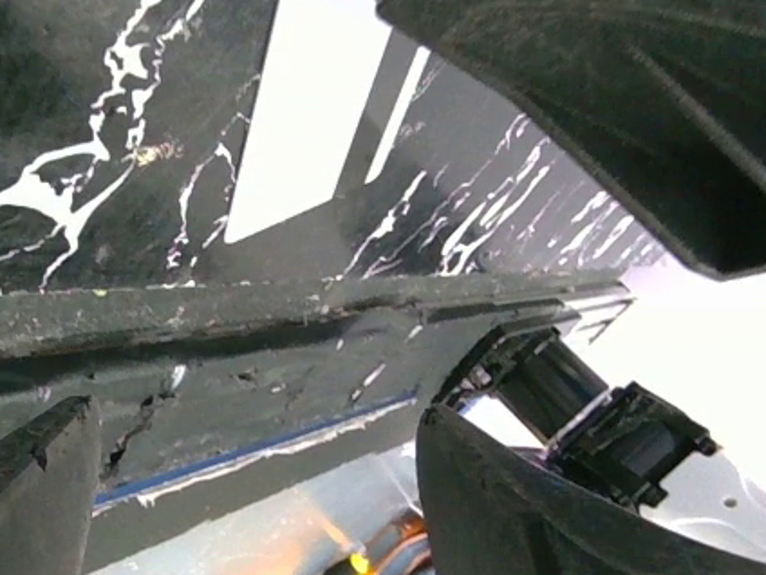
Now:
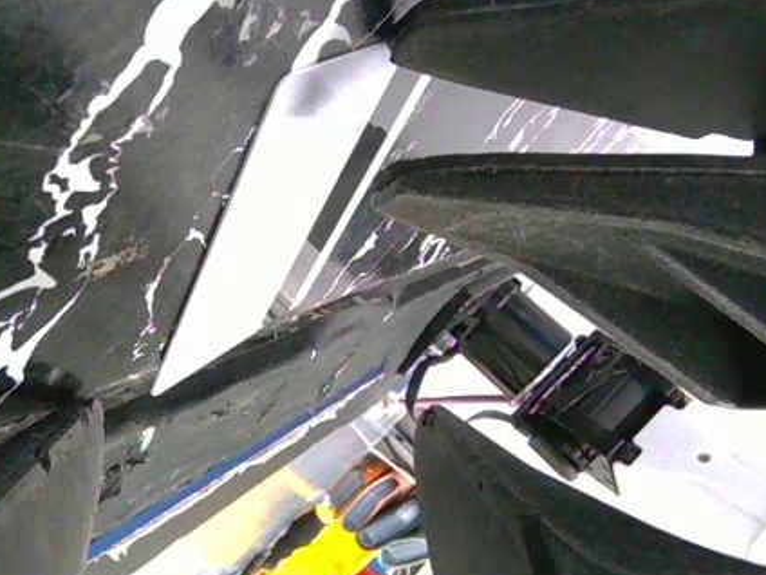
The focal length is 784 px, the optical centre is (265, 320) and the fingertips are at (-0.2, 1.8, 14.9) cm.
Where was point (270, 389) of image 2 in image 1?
[297, 370]
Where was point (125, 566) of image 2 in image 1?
[152, 525]
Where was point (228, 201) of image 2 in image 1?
[250, 125]
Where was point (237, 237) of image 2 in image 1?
[259, 168]
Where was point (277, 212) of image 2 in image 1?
[295, 154]
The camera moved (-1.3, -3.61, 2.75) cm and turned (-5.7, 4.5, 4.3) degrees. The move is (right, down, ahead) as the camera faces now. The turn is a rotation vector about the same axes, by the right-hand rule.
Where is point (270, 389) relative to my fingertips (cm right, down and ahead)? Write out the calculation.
Match in image 1: (297, 370)
Lens distortion: small
Corrected for the turn = (297, 370) rotated by (5.7, -4.5, -4.3) degrees = (236, 292)
Parallax in y = 292 − 389 = -97 px
Pixels from centre = 292 − 320 = -28 px
Depth = (focal length × move down − pixels from centre × move ahead) / parallax = (784 × (-3.61) − (-28) × 2.75) / (-97) = (-2830.24 − (-77)) / (-97) = -2753.24 / (-97) = 28.4 cm
Right of the camera = (x − centre x) × depth / focal length = (270 − 265) × 28.4 / 784 = 0.2 cm
Down from the camera = (y − centre y) × depth / focal length = (389 − 320) × 28.4 / 784 = 2.5 cm
From the fingertips = (right, down, depth) − fingertips = (0.2, 2.5, 28.4) − (-0.2, 1.8, 14.9) = (0.4, 0.7, 13.5) cm
Is that point where the fingertips would close? no
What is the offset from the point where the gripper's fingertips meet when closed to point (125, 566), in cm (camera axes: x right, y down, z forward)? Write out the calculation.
Match in image 1: (152, 525)
Lens distortion: small
Corrected for the turn = (152, 525) rotated by (5.7, -4.5, -4.3) degrees = (104, 456)
Parallax in y = 456 − 566 = -110 px
Pixels from centre = 456 − 320 = 136 px
Depth = (focal length × move down − pixels from centre × move ahead) / parallax = (784 × (-3.61) − 136 × 2.75) / (-110) = (-2830.24 − 374) / (-110) = -3204.24 / (-110) = 29.1 cm
Right of the camera = (x − centre x) × depth / focal length = (125 − 265) × 29.1 / 784 = -5.2 cm
Down from the camera = (y − centre y) × depth / focal length = (566 − 320) × 29.1 / 784 = 9.1 cm
From the fingertips = (right, down, depth) − fingertips = (-5.2, 9.1, 29.1) − (-0.2, 1.8, 14.9) = (-5.0, 7.3, 14.2) cm
Is that point where the fingertips would close? no
